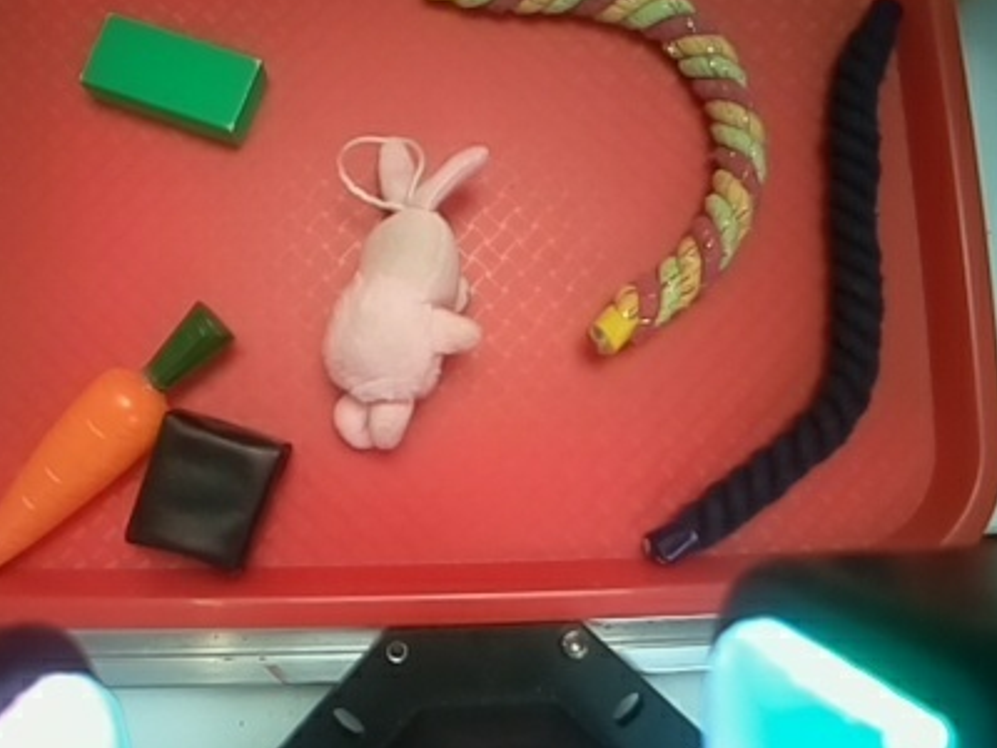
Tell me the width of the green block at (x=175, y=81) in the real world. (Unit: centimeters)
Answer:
3
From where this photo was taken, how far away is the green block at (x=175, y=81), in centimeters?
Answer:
28
